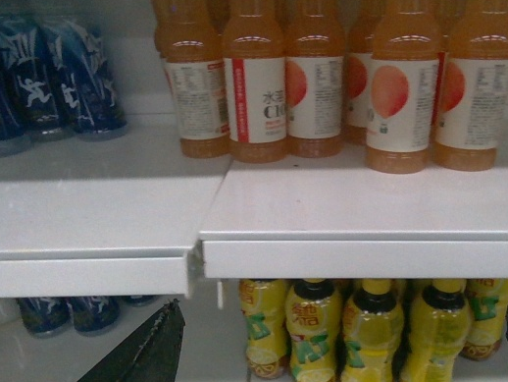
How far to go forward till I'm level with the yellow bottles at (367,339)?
0.227 m.

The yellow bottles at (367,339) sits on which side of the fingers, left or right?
Right.

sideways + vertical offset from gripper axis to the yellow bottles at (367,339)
Right 0.058 m, down 0.244 m.

